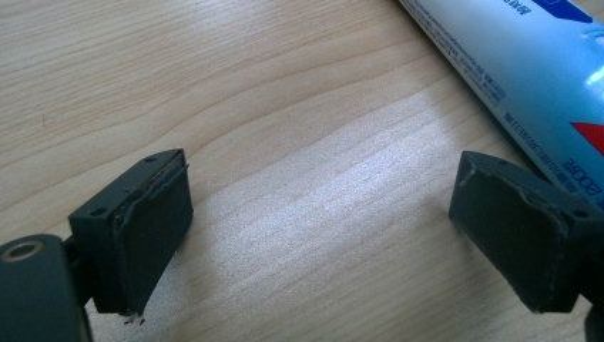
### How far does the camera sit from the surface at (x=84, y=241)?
Its depth is about 5.9 cm.

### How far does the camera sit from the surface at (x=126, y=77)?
Its depth is about 12.4 cm.

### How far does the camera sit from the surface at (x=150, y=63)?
Its depth is about 12.7 cm.

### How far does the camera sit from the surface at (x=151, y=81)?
Its depth is about 12.3 cm.

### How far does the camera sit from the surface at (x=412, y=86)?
Its depth is about 12.5 cm.

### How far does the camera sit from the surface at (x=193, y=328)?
Its depth is about 8.9 cm.

